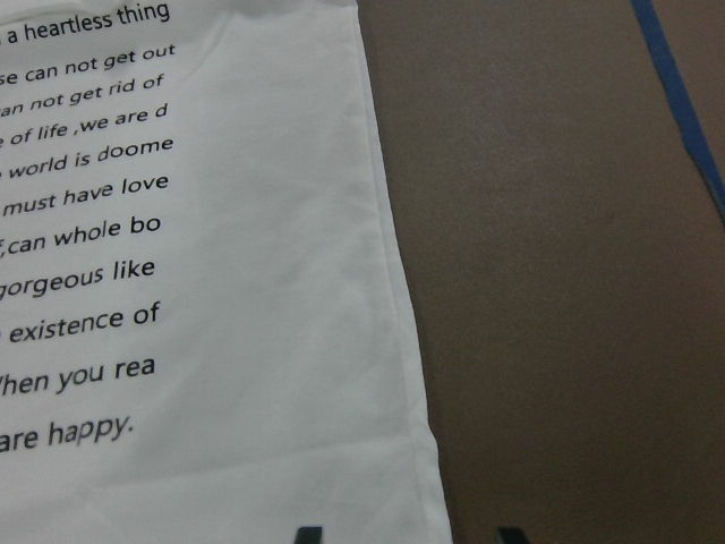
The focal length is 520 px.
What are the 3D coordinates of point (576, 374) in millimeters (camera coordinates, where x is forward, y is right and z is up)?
(193, 78, -38)

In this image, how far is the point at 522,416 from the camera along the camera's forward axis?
0.19 meters

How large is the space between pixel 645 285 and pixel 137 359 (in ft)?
0.67

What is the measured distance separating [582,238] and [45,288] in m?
0.23

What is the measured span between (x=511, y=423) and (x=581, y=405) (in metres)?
0.03

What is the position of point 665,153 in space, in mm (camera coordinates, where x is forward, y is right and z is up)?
(227, 131, 51)

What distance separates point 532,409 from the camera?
0.19 metres

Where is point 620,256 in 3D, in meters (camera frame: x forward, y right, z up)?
(0.210, 0.103, 0.005)

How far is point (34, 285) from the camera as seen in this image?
0.24 meters

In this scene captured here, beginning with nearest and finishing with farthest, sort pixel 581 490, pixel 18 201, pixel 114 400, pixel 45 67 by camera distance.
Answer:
1. pixel 581 490
2. pixel 114 400
3. pixel 18 201
4. pixel 45 67

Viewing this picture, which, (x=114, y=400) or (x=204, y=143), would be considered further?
(x=204, y=143)

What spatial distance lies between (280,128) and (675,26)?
201 mm

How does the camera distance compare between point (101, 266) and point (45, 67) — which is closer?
point (101, 266)

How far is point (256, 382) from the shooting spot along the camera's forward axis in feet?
0.68

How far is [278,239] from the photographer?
0.758 feet

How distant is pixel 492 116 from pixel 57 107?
8.99 inches

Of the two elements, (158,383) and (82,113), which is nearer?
(158,383)

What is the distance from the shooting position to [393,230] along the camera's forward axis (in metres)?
0.23

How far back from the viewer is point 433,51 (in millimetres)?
268

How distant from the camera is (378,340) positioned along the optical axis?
206 millimetres

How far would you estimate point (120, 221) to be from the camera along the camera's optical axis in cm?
24.5

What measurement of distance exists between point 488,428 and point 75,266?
192 millimetres

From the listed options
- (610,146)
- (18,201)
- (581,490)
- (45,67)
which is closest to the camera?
(581,490)
